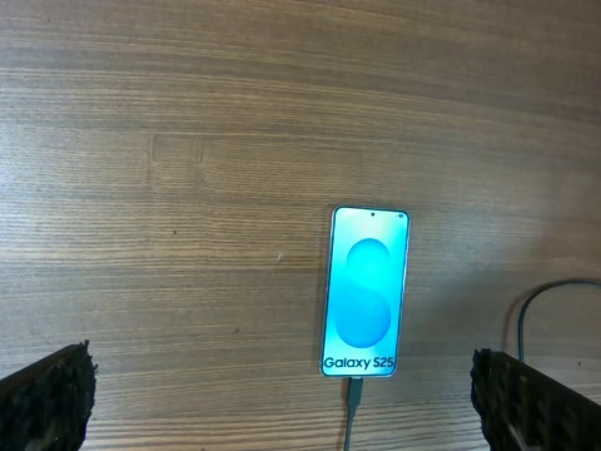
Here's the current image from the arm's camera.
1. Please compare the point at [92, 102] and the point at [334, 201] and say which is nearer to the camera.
The point at [92, 102]
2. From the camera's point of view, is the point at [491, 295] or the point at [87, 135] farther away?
The point at [491, 295]
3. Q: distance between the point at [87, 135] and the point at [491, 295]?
Approximately 37.9 cm
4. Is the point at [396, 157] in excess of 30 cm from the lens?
Yes
